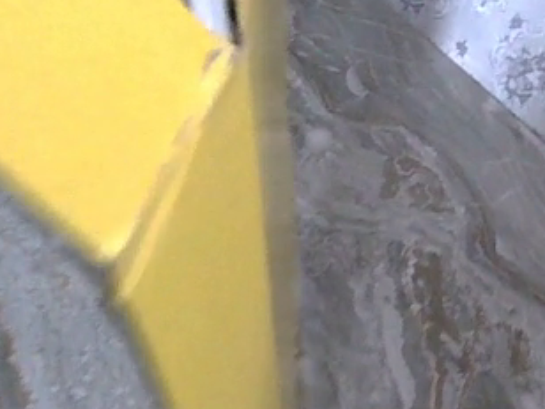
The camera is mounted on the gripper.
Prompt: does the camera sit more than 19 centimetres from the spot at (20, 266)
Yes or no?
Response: yes

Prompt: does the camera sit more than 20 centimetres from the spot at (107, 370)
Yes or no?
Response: yes

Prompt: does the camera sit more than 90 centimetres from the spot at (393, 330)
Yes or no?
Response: no

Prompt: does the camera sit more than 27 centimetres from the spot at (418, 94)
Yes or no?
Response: yes

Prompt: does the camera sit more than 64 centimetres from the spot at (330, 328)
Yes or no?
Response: no

